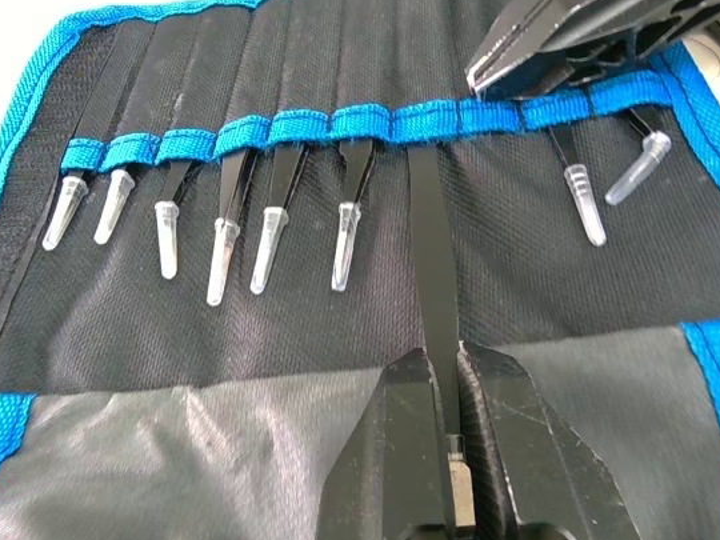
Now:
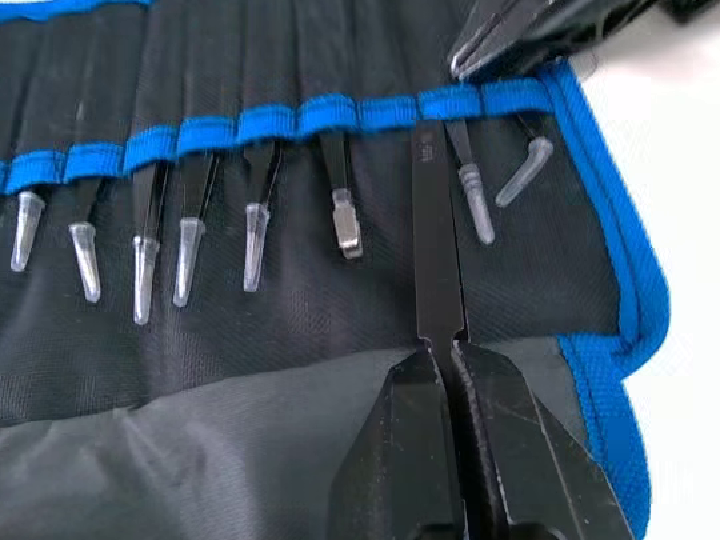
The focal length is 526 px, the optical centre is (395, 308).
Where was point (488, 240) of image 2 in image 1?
[599, 237]
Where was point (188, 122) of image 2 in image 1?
[282, 113]
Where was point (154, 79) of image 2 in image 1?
[252, 71]
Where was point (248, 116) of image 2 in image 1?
[343, 112]
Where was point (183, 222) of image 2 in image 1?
[267, 209]
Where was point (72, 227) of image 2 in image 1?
[157, 205]
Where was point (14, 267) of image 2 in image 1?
[97, 240]
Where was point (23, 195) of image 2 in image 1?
[115, 173]
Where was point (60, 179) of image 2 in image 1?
[152, 160]
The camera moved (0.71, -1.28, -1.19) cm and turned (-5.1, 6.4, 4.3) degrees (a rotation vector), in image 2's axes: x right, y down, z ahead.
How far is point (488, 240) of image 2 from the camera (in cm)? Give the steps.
In image 1: (599, 237)
Lens distortion: small
With the camera's turn undone = (599, 237) rotated by (5.1, -6.4, -4.3) degrees = (529, 179)
Parallax in y = 179 − 240 = -61 px
Pixels from centre = 179 − 308 = -129 px
Depth = (focal length × move down − pixels from centre × move ahead) ÷ parallax = (526 × (-1.28) − (-129) × (-1.19)) ÷ (-61) = (-673.28 − 153.51) ÷ (-61) = -826.79 ÷ (-61) = 13.6 cm
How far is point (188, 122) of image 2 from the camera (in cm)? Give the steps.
In image 1: (282, 113)
Lens distortion: small
With the camera's turn undone = (282, 113) rotated by (5.1, -6.4, -4.3) degrees = (196, 62)
Parallax in y = 62 − 122 = -60 px
Pixels from centre = 62 − 308 = -246 px
Depth = (focal length × move down − pixels from centre × move ahead) ÷ parallax = (526 × (-1.28) − (-246) × (-1.19)) ÷ (-60) = (-673.28 − 292.74) ÷ (-60) = -966.02 ÷ (-60) = 16.1 cm
